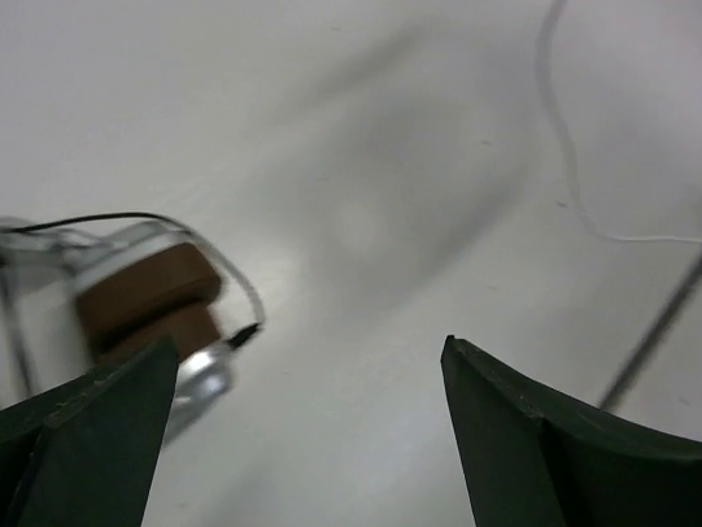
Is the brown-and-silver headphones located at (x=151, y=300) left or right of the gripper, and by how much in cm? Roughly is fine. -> 7 to the left
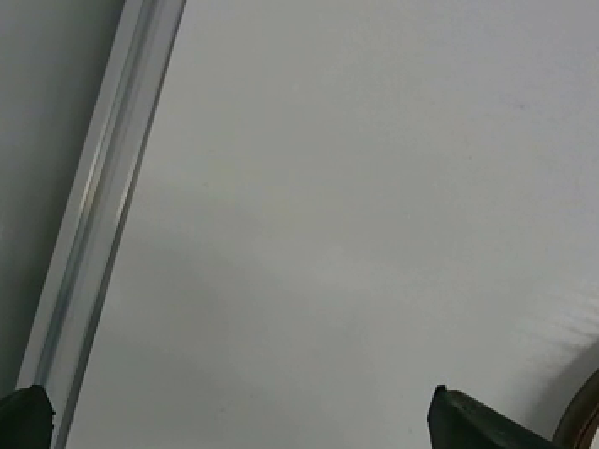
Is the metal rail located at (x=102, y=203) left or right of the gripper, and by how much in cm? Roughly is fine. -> 7 to the left
